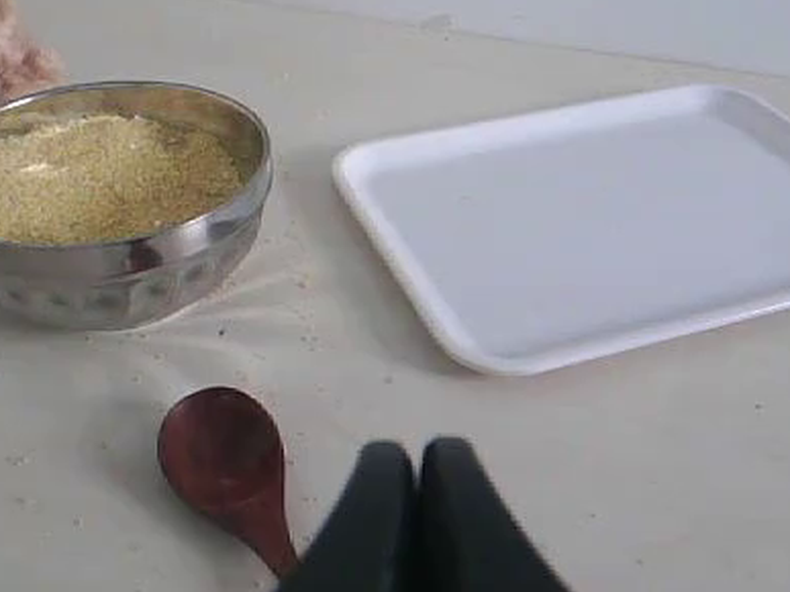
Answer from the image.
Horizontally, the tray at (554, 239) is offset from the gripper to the right.
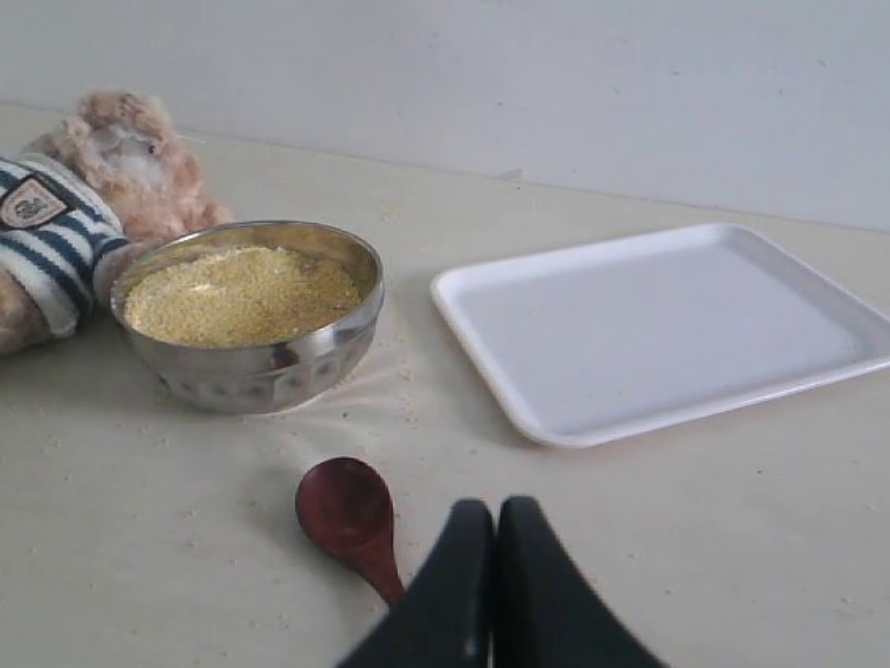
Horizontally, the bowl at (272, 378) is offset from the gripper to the left.
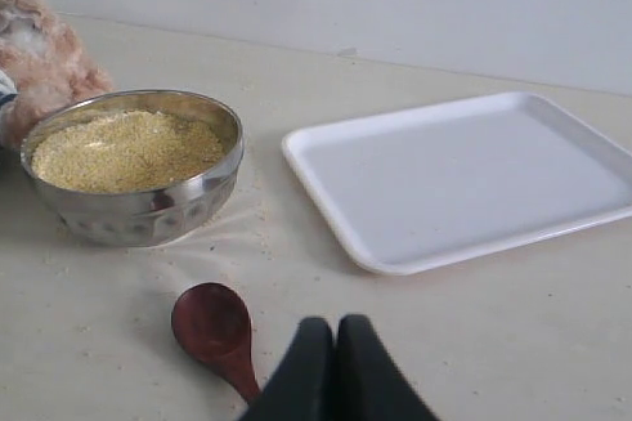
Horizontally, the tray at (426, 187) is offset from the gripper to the right.
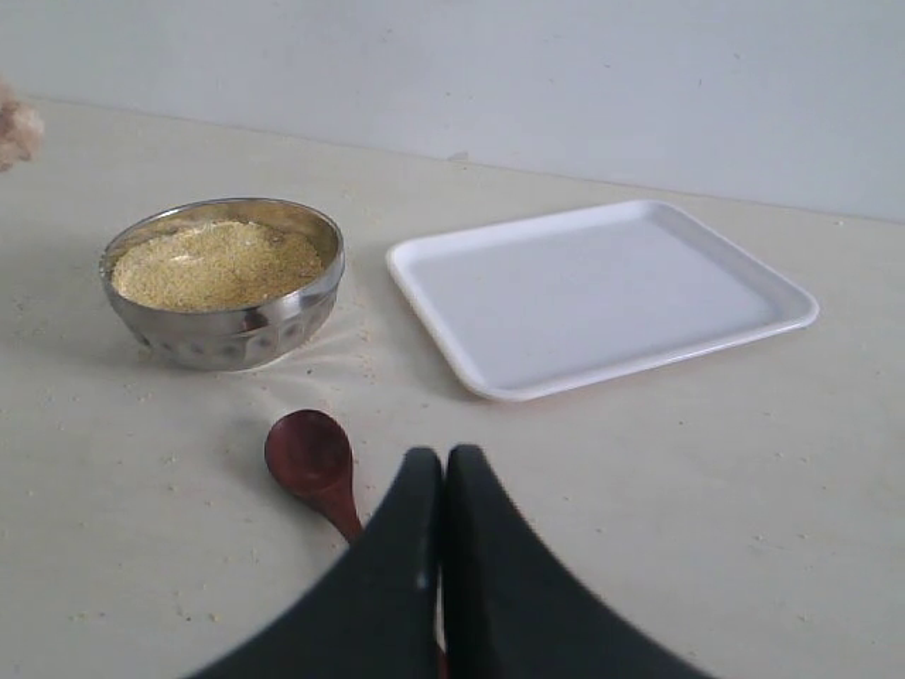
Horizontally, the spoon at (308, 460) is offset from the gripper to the left.
